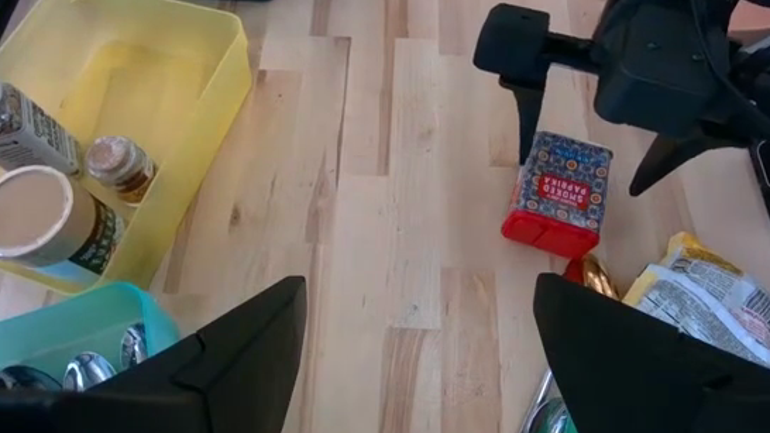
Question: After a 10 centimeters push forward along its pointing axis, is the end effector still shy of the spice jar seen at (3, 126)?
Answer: Yep.

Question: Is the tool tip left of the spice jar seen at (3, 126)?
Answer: Nope.

